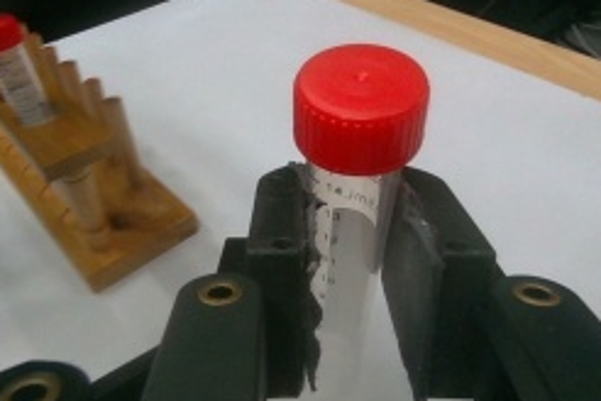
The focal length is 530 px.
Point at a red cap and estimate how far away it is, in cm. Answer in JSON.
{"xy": [362, 84], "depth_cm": 7.0}
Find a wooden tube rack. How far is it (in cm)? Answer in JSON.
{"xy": [69, 174], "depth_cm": 23.2}
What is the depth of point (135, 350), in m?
0.252
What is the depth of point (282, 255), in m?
0.067
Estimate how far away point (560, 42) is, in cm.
173.2
